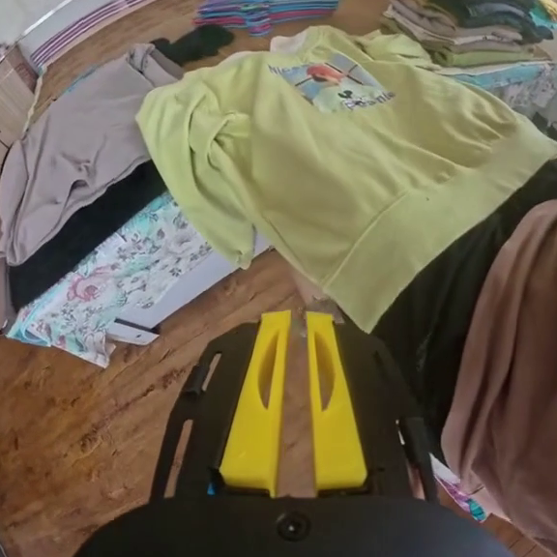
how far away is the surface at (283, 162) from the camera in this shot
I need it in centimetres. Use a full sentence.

The range from the camera to the surface at (283, 162) is 38.6 centimetres.

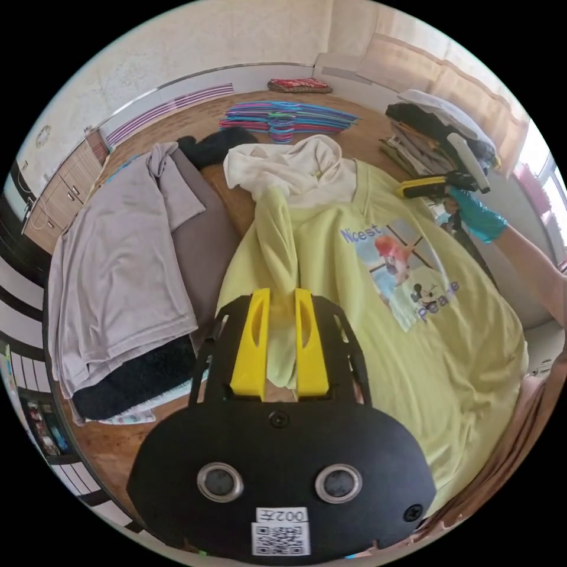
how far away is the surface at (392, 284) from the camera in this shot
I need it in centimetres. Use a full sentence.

The range from the camera to the surface at (392, 284) is 22.4 centimetres.

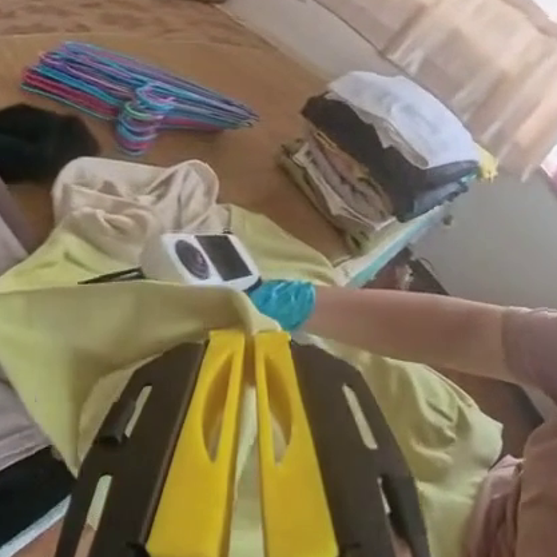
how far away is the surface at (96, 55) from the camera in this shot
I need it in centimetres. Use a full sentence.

The range from the camera to the surface at (96, 55) is 72.5 centimetres.

